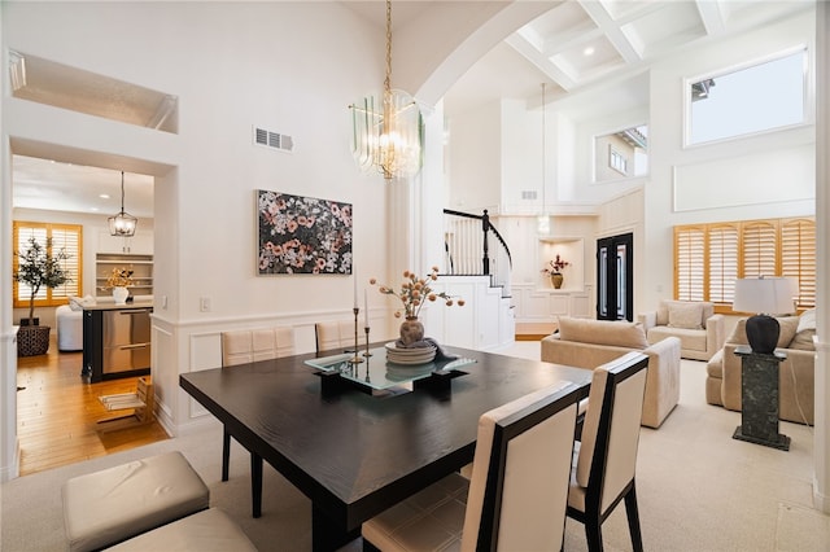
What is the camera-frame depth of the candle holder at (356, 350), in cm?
232.6
